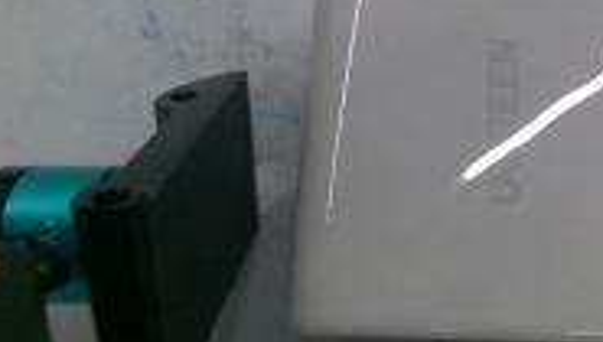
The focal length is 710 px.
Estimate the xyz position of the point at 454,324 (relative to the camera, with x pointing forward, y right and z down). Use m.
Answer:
(0.074, 0.016, 0.016)

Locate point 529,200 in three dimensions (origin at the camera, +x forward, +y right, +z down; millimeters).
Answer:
(77, 26, 3)

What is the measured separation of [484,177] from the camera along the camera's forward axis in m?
0.079

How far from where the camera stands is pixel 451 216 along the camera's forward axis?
0.078 m

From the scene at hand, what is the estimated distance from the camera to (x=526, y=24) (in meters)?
0.084

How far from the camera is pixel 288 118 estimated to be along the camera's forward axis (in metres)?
0.114

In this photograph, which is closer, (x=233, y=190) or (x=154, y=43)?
(x=233, y=190)

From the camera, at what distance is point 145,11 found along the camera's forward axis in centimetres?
12.4

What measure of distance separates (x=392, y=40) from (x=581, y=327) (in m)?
0.040

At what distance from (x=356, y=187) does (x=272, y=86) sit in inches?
1.56

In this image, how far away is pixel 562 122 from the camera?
0.079m

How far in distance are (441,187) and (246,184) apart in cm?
2.7

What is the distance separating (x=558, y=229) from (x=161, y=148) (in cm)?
4.4

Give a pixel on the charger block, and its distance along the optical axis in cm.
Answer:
(503, 154), 7.9 cm

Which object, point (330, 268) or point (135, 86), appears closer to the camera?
point (330, 268)

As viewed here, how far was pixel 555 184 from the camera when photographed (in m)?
0.077

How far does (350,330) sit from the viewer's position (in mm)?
77
